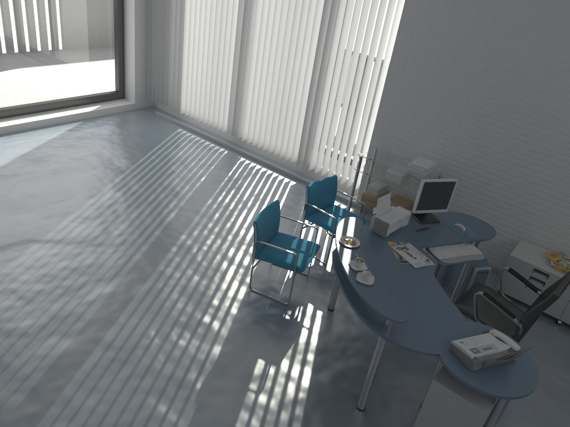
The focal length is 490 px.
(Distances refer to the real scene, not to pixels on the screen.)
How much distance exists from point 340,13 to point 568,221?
3283 millimetres

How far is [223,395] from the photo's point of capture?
3.43 m

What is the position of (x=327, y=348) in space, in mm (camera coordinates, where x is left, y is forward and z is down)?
(-338, 3968, 1090)

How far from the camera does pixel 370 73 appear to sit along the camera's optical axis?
5741 millimetres

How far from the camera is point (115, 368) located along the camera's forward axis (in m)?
3.50

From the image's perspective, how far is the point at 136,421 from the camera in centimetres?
315

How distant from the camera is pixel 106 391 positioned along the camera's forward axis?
10.9 feet

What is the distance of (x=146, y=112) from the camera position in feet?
26.4

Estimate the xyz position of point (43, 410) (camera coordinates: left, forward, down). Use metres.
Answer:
(1.53, 3.13, 1.25)

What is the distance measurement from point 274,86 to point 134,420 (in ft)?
15.2

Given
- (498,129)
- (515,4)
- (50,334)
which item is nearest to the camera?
(50,334)

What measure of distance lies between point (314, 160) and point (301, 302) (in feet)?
8.66

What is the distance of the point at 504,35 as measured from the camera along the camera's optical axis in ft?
15.1

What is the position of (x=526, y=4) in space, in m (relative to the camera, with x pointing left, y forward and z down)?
(-2.17, 4.43, -1.88)

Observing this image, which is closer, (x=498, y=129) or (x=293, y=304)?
(x=293, y=304)

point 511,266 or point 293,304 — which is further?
point 511,266

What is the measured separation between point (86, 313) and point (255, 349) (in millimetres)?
1374

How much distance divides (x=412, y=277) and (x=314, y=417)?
1.23 m

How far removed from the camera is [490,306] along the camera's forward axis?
4037mm

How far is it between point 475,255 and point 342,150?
2488 mm

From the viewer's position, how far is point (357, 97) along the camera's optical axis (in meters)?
5.94

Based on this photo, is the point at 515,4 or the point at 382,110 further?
the point at 382,110

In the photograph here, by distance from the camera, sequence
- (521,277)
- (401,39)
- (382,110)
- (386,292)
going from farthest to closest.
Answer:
1. (382,110)
2. (401,39)
3. (521,277)
4. (386,292)
